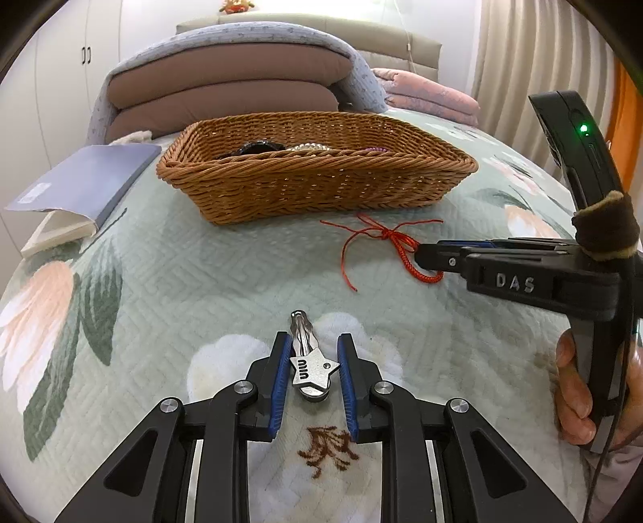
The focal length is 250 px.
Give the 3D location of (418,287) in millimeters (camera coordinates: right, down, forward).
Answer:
(69, 8, 158)

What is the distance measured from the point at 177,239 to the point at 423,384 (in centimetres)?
20.1

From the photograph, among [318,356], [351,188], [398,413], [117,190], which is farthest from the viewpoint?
[117,190]

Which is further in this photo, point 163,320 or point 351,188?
point 351,188

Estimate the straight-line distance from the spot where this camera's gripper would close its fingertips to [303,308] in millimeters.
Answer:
21

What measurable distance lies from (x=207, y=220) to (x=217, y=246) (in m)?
0.033

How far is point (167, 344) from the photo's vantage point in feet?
0.385

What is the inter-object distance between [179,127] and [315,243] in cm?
53.6

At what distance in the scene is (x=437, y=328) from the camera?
13.6 centimetres

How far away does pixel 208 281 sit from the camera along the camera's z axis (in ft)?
0.497

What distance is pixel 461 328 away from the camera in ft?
0.447

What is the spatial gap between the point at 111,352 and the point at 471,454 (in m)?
0.176

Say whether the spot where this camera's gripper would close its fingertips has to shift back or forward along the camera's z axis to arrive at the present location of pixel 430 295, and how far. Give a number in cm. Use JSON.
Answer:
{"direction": "forward", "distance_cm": 2.3}

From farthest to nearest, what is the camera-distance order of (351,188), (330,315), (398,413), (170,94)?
(170,94)
(351,188)
(330,315)
(398,413)

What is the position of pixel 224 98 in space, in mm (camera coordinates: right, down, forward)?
(-213, -409, 438)

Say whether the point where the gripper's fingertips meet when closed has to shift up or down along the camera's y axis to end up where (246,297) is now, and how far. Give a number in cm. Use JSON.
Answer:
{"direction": "up", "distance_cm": 2.1}

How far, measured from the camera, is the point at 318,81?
50.2 cm

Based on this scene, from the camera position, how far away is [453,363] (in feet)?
0.394

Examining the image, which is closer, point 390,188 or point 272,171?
point 272,171

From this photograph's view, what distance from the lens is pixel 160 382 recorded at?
3.99 inches

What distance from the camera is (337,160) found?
0.481ft

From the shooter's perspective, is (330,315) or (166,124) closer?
(330,315)

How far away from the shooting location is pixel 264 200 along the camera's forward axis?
177 mm

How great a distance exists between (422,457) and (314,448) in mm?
59

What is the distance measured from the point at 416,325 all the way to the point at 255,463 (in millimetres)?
114

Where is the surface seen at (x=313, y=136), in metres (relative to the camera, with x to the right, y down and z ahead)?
(-0.004, -0.179, 0.285)

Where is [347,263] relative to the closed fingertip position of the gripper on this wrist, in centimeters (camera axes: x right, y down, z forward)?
(2.2, -4.3, 3.9)
